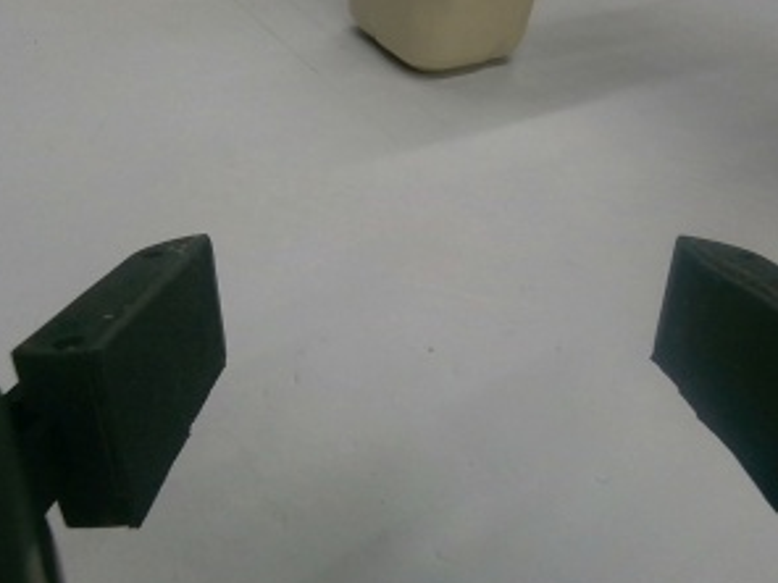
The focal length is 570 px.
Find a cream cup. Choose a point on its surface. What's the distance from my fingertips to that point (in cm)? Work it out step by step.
Where the fingertips would meet: at (438, 280), depth: about 10.8 cm
Cream cup: at (442, 27), depth: about 27.6 cm
Forward = object depth - fingertip depth = 27.6 - 10.8 = 16.8 cm
Right of the fingertips: about 1.0 cm
Down from the fingertips: about -13.0 cm
Total distance = sqrt(forward^2 + right^2 + down^2) = sqrt(16.8^2 + 1.0^2 + (-13.0)^2) = 21.3 cm
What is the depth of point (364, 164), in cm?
24.1
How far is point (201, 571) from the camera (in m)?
0.128
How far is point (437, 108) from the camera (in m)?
0.281
